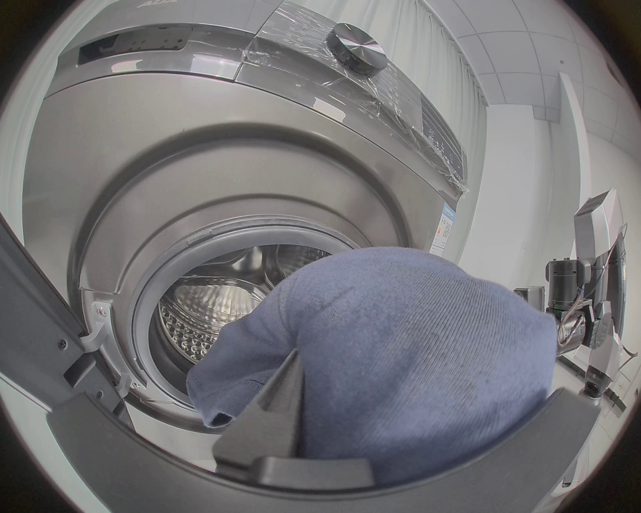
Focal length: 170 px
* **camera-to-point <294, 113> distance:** 0.10m.
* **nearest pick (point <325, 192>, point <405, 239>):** Point <325, 192>.
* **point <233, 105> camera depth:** 0.08m.
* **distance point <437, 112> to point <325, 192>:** 0.23m.
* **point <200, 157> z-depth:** 0.10m.
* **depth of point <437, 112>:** 0.18m.
